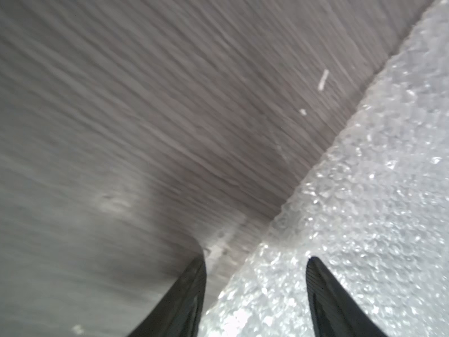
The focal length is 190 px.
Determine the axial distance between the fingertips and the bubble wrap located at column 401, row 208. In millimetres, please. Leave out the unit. 37
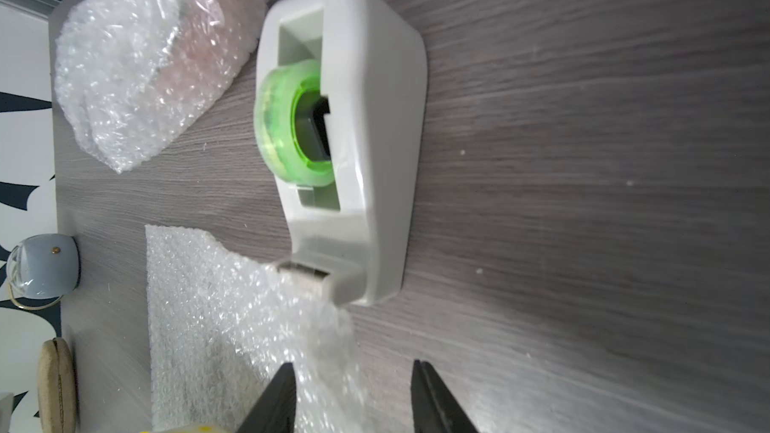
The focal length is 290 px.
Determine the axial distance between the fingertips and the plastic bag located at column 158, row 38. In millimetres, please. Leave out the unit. 84
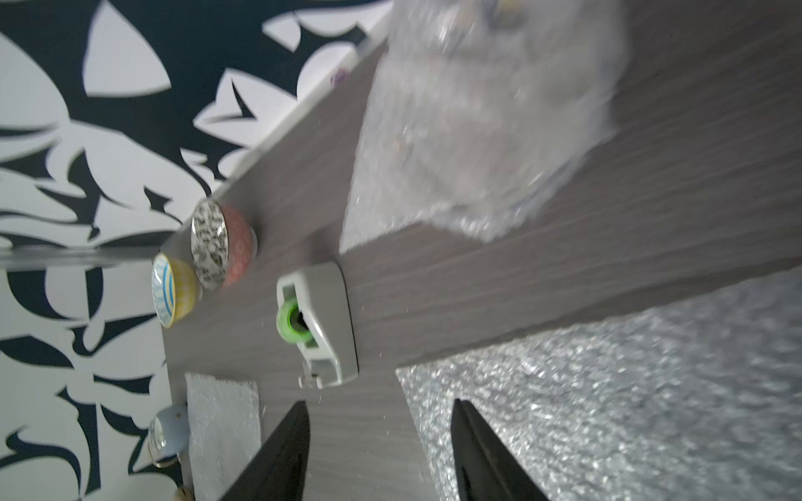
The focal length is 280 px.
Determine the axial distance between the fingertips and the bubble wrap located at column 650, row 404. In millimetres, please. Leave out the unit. 44
